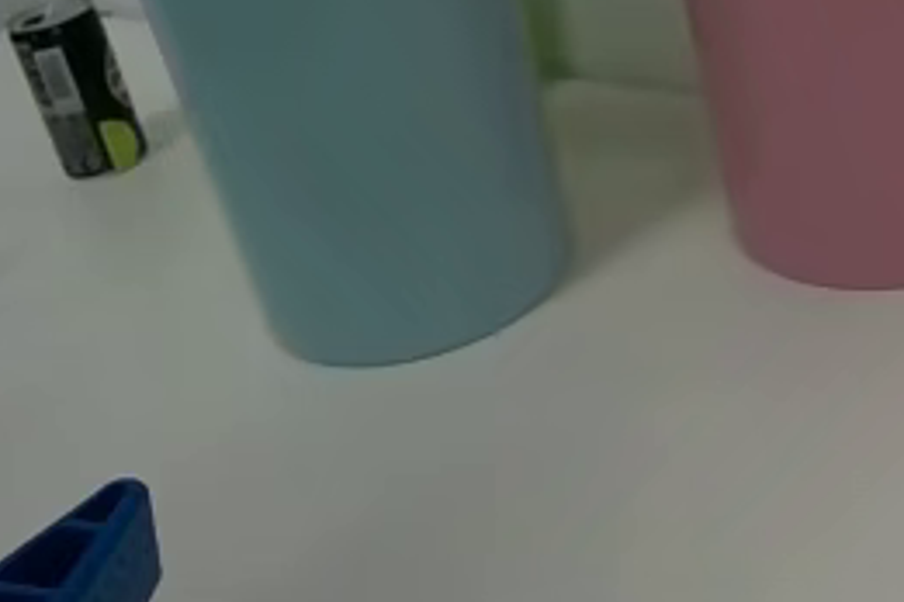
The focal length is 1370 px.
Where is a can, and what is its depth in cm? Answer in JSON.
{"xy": [71, 60], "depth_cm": 78.1}
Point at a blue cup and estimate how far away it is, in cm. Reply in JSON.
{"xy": [341, 22], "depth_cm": 50.6}
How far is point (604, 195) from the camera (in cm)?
68.7
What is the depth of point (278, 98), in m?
0.520
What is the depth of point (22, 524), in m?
0.527
